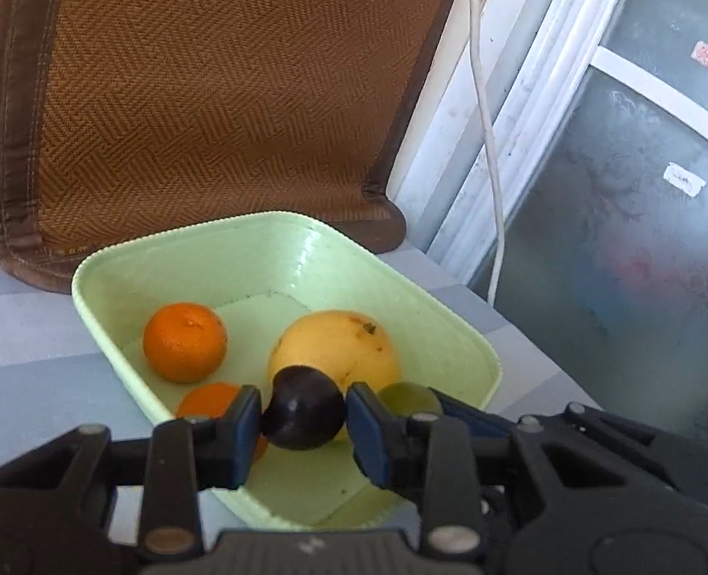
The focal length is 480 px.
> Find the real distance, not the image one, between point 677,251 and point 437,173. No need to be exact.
278 mm
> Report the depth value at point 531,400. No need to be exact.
327 mm
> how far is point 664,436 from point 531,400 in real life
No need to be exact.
162 mm
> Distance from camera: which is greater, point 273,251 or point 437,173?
point 437,173
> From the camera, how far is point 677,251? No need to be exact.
379 mm
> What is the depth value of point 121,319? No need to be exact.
224 mm
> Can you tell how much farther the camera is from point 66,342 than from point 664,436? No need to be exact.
53 mm
